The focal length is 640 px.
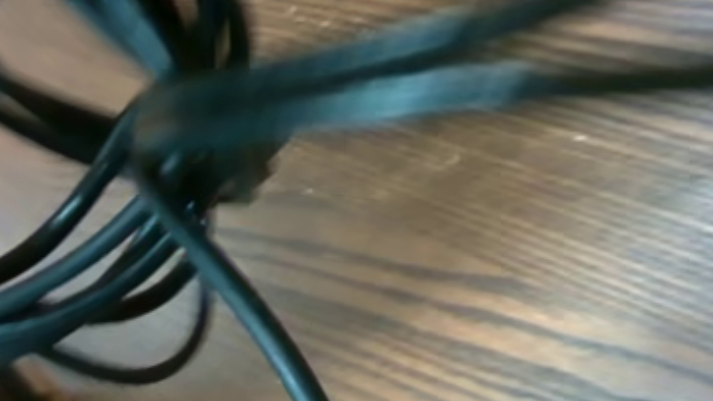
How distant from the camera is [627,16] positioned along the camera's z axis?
17.5 cm

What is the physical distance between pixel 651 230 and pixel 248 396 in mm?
193

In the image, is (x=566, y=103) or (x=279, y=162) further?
(x=279, y=162)

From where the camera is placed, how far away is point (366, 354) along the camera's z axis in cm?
24.1

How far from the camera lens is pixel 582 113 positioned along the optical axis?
184 mm

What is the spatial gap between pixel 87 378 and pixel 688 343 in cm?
34.7

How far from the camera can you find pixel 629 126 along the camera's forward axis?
17.5 centimetres

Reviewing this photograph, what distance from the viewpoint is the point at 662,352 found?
0.560 ft

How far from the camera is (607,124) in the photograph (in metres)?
0.179

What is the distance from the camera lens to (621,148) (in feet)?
0.581

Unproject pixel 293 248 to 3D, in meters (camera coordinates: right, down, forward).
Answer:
(-0.026, 0.020, 0.266)

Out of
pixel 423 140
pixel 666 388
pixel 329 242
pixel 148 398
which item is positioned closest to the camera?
pixel 666 388

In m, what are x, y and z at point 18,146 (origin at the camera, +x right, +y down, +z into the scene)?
(-0.232, -0.037, 0.443)

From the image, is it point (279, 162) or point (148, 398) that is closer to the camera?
point (279, 162)

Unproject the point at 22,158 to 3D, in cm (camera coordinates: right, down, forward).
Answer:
(-22.8, -2.9, 44.1)

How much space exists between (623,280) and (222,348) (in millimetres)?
191

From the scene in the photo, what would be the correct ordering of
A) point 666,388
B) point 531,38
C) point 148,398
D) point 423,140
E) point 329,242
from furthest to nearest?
point 148,398, point 329,242, point 423,140, point 531,38, point 666,388

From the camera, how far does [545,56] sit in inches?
7.54

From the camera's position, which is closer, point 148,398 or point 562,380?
point 562,380

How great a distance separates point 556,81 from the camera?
189mm

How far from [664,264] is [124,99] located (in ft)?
0.935

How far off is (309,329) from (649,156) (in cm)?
14.8

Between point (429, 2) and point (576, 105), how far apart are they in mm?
64
